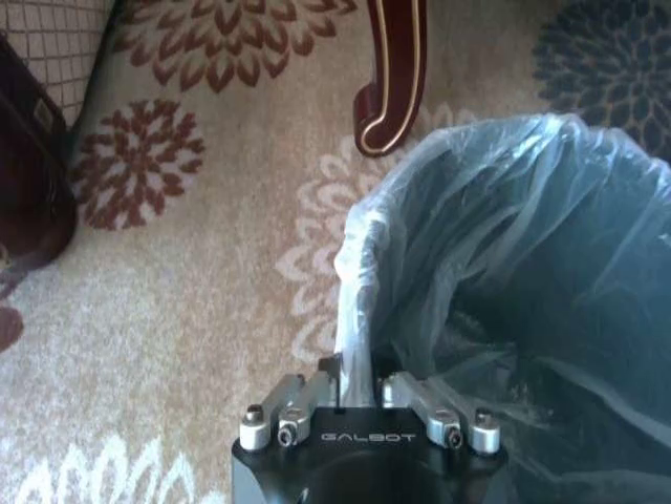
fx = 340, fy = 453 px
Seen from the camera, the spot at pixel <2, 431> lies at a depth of 46.4 centimetres.
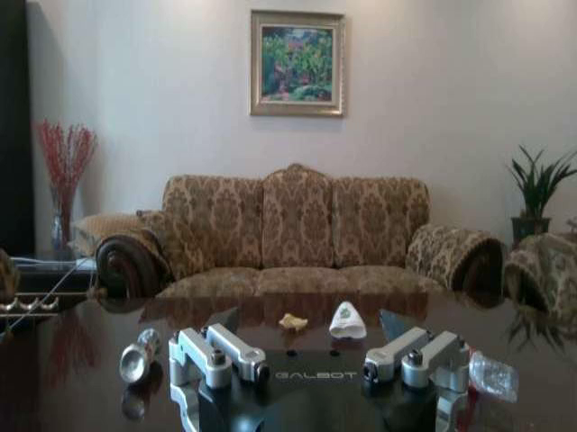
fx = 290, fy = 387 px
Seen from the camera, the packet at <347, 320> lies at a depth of 84.3 centimetres.
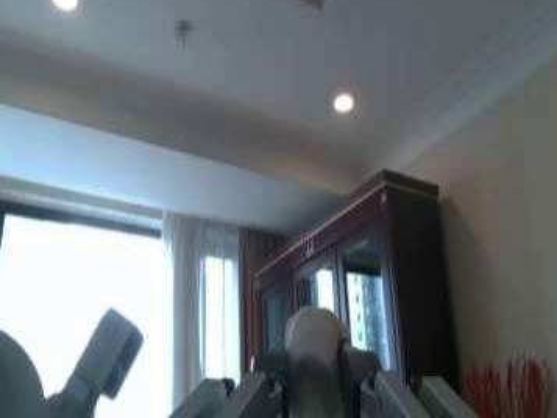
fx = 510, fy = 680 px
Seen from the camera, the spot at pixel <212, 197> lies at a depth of 376.0 centimetres.
